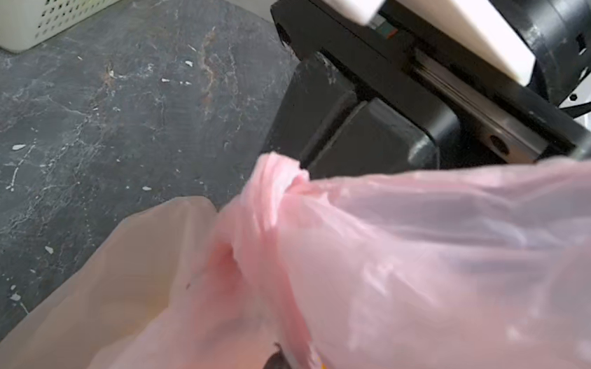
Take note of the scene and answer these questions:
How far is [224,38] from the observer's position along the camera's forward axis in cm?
62.9

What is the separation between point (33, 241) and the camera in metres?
0.362

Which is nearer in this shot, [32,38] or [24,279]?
[24,279]

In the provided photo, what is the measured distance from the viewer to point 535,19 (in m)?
0.122

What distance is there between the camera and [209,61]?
0.579 m

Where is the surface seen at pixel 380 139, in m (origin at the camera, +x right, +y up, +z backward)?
(0.021, 0.011, -0.111)

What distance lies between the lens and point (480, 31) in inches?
3.62

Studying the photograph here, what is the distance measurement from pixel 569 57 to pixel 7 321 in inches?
13.43

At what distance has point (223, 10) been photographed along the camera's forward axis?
0.677 m

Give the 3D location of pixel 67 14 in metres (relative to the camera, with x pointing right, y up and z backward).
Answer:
(-0.238, 0.171, -0.506)

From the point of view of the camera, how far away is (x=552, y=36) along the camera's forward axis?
0.407 feet

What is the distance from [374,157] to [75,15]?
51.2cm

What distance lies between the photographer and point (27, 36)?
465 millimetres

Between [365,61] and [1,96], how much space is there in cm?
42.7

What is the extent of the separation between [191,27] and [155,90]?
15.1cm

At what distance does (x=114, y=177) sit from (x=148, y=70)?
6.32 inches

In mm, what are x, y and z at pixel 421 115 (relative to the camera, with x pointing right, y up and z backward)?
(31, 16, -110)

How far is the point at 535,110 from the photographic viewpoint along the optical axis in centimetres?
10.4

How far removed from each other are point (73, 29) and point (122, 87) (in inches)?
4.21
